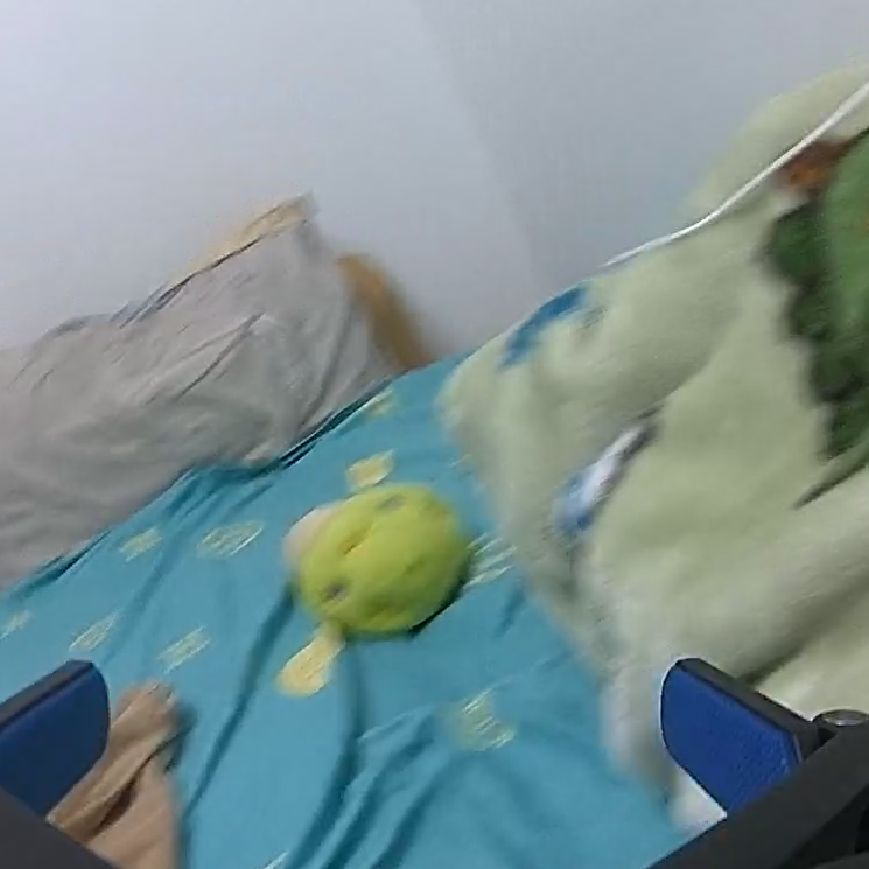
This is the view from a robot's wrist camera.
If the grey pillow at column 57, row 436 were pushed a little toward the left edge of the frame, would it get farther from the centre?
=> yes
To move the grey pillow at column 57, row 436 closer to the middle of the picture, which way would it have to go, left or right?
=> right
